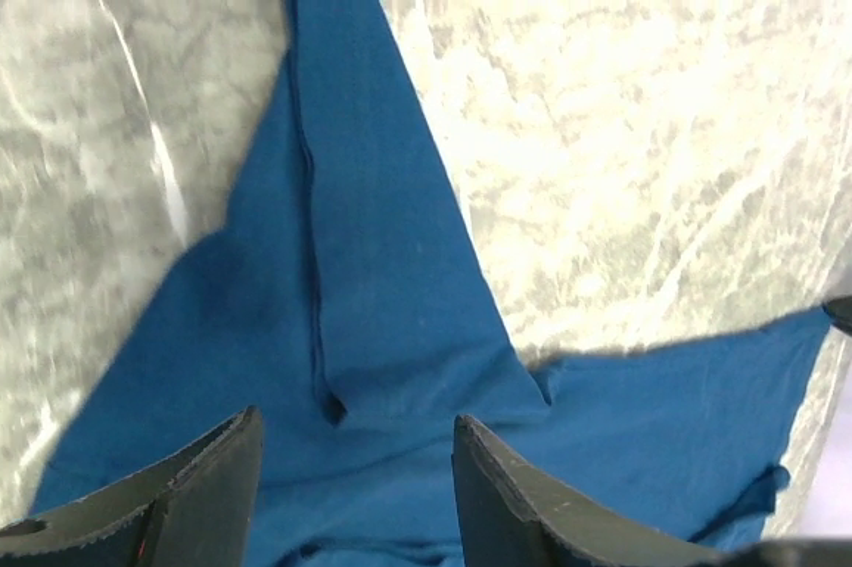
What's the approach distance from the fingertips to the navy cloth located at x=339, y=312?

roughly 0.059 meters

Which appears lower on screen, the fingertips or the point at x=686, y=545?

the point at x=686, y=545

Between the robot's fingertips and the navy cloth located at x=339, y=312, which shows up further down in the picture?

the robot's fingertips

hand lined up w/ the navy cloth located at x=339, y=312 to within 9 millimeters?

no

